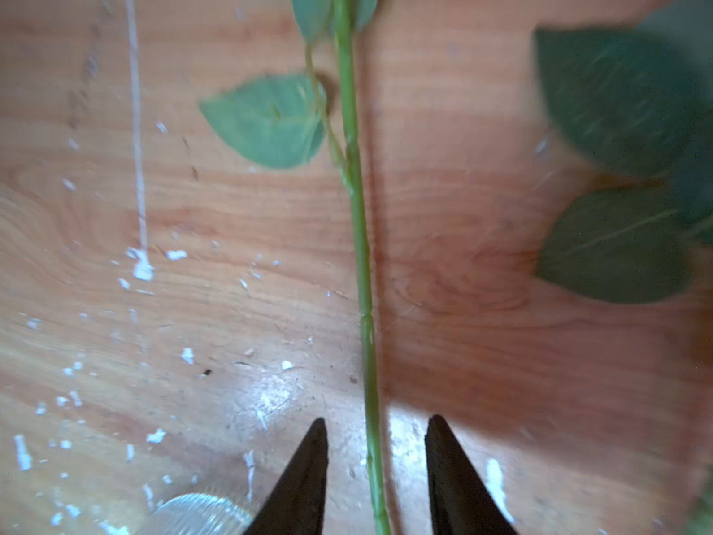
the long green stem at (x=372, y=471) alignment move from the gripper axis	Left by 0.1 cm, then down by 3.4 cm.
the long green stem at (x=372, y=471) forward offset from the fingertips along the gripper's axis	0.8 cm.
